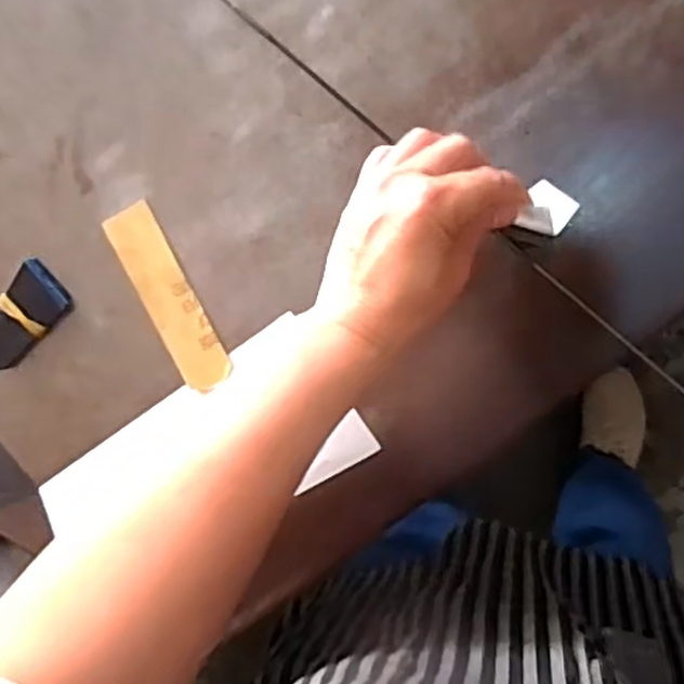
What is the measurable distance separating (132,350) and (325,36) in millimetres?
232

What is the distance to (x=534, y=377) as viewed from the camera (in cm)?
44.8

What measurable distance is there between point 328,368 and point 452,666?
23.3 centimetres

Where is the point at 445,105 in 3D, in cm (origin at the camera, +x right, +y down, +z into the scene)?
(6.1, -14.0, 44.2)

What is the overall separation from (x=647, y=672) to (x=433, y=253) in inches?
10.39

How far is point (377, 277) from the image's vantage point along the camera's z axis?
36.3cm

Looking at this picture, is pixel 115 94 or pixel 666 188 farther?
pixel 115 94

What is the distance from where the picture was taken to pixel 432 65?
1.448 ft

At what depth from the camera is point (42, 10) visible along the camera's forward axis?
0.496 m

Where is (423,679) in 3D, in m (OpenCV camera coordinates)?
(0.048, 0.186, 0.467)

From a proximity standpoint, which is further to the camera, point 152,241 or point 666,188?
point 152,241

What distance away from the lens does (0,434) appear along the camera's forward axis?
21.21 inches

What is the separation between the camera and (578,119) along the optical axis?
426 millimetres

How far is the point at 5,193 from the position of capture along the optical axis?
515 mm

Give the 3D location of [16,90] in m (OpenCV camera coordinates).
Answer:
(-0.212, -0.167, 0.508)

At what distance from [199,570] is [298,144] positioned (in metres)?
0.254

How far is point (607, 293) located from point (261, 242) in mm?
208

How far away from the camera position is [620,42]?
416 millimetres

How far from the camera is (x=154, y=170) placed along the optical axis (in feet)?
1.623

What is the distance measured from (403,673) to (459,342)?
0.636 ft
